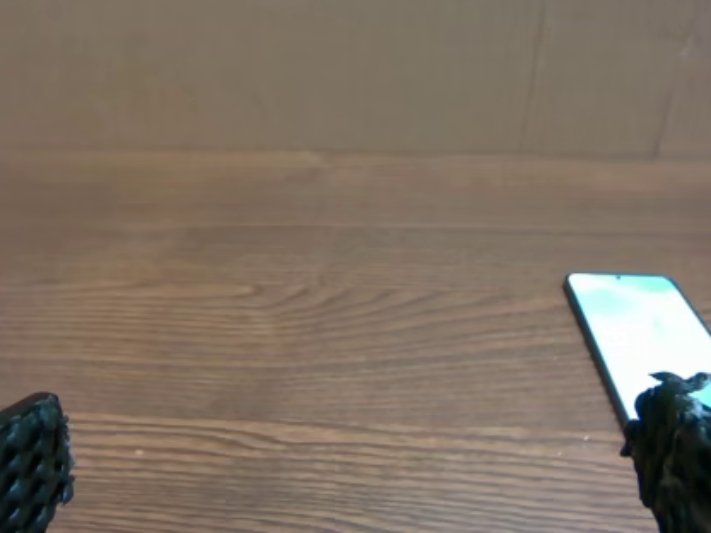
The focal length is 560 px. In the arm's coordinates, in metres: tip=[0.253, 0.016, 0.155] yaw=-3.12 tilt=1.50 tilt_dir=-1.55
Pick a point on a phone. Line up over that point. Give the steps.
Phone: pixel (648, 337)
Going straight down, the gripper lands: below the picture
Offset right in the picture ≈ 0.197 m
Offset up in the picture ≈ 0.199 m
Picture right, in the arm's axes = (cos(yaw), sin(yaw)) = (cos(-3.12), sin(-3.12)) = (-1.000, -0.022)
Picture up, in the arm's axes = (-sin(yaw), cos(yaw)) = (0.022, -1.000)
Move = offset right × picture right + offset up × picture up = 0.197 × (-1.000, -0.022) + 0.199 × (0.022, -1.000) = (-0.193, -0.203) m
Target = tip + move = (0.253, 0.016) + (-0.193, -0.203) = (0.060, -0.187) m
Length of the move = √((-0.193)² + (-0.203)²) = 0.280 m
Already lined up (within 0.02 m)? 0.280 ≥ 0.02, so no
